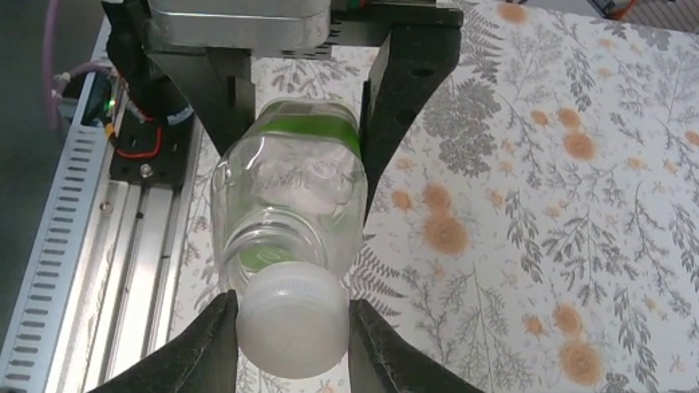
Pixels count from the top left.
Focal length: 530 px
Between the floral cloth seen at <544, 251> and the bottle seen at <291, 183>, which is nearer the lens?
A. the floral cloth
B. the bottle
B.
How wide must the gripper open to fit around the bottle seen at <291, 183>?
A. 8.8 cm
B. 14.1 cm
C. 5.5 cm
C.
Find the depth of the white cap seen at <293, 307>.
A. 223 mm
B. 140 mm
B.
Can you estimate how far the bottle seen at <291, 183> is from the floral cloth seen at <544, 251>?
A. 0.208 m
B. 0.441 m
B.
